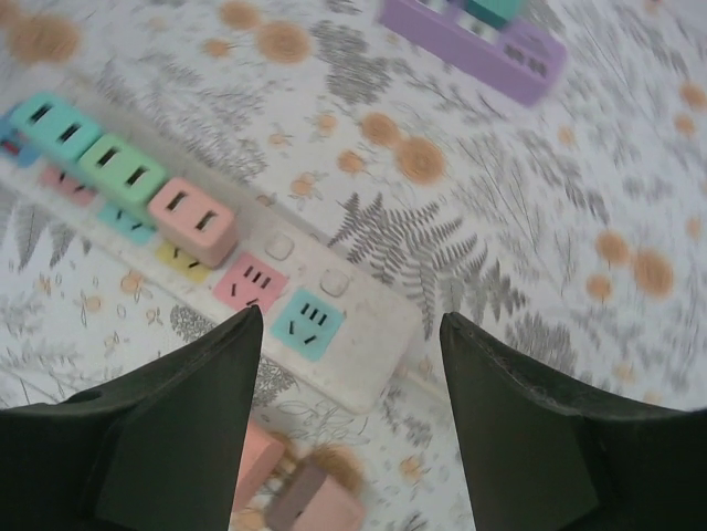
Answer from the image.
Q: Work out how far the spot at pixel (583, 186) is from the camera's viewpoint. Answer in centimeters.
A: approx. 37.0cm
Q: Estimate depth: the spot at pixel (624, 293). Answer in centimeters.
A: approx. 35.0cm
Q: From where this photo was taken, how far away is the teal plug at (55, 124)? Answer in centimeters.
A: approx. 22.4cm
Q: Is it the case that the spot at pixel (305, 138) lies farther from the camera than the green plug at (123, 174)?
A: yes
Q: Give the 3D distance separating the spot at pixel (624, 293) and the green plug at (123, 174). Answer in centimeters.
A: approx. 36.9cm
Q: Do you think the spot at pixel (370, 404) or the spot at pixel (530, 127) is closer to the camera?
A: the spot at pixel (370, 404)
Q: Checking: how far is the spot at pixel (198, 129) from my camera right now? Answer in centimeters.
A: approx. 31.8cm
